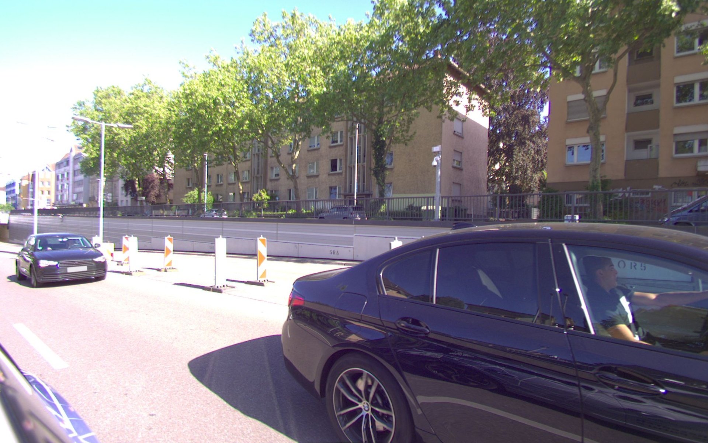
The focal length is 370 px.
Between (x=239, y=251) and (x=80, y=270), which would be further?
(x=239, y=251)

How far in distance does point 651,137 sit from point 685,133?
2.20 m

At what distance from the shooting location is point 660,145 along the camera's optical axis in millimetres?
20758

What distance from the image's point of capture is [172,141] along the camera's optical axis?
125 feet

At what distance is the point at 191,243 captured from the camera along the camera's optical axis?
1119 inches

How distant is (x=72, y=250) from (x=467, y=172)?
3007cm

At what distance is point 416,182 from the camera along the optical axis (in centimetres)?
3118

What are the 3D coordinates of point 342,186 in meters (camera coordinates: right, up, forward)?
(-0.65, 3.31, 36.80)

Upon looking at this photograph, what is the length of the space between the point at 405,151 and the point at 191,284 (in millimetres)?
24985

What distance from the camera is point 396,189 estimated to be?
3252 cm

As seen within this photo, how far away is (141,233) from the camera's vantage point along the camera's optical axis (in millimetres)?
34868

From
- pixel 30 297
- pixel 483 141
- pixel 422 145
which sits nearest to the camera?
pixel 30 297

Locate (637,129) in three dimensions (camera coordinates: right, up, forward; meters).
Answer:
(16.86, 5.18, 21.50)

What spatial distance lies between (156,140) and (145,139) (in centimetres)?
403

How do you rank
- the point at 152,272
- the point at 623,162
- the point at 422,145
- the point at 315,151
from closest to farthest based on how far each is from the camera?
1. the point at 152,272
2. the point at 623,162
3. the point at 422,145
4. the point at 315,151

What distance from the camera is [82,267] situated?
426 inches

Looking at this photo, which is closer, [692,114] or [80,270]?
[80,270]

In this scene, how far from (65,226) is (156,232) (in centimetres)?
3182

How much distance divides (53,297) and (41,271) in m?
2.34

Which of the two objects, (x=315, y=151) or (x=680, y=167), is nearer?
(x=680, y=167)

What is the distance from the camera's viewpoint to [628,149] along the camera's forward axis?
906 inches

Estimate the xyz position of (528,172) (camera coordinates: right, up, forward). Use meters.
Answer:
(18.91, 4.89, 38.57)

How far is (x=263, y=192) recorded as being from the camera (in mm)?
45103
